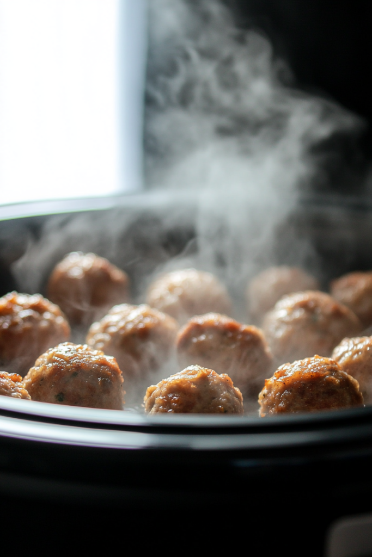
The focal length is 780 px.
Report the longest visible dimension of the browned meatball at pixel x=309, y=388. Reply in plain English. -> Best guess, 3.9 cm.
